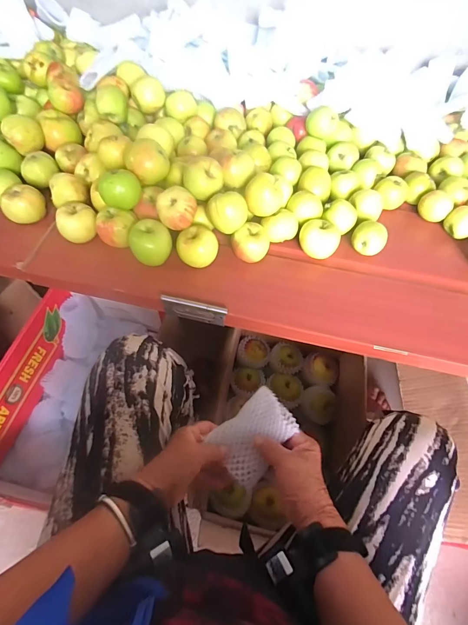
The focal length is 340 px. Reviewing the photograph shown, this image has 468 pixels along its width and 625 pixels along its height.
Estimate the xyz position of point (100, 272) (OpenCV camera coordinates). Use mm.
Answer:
(-215, -64, 544)

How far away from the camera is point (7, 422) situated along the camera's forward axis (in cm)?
64.4

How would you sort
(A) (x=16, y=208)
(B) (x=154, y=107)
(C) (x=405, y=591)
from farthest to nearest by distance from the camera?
(B) (x=154, y=107) > (A) (x=16, y=208) > (C) (x=405, y=591)

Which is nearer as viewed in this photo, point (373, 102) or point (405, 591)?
point (405, 591)

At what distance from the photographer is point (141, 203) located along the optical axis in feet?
1.823

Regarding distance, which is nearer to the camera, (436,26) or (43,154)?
(43,154)

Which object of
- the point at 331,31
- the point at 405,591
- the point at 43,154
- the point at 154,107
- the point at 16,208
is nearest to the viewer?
the point at 405,591

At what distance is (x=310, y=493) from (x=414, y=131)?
0.724 m

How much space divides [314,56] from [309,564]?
3.140 ft

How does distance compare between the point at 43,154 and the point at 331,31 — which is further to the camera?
the point at 331,31

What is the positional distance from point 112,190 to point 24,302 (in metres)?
0.390

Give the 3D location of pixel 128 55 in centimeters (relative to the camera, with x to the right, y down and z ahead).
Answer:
(-23.6, -57.6, 75.8)

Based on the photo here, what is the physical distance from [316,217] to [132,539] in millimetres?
515

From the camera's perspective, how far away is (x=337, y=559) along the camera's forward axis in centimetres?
32.8

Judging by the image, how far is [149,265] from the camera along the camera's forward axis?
543 millimetres

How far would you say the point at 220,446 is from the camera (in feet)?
1.394

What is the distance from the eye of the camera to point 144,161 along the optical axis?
0.534 metres

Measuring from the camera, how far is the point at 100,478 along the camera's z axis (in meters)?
0.374

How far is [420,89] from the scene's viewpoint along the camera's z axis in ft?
2.593

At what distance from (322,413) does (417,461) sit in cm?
36.3

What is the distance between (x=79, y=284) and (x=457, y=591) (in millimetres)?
942

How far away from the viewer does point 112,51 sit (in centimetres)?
74.4

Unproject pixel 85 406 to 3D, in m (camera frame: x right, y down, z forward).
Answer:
(-0.180, 0.114, 0.410)
